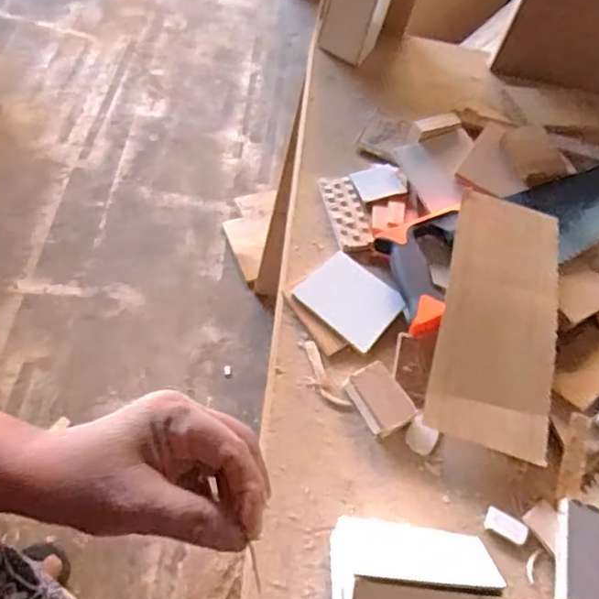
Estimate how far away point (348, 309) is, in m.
0.582
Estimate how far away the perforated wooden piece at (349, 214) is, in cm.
65.4
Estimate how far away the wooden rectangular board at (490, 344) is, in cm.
55.0
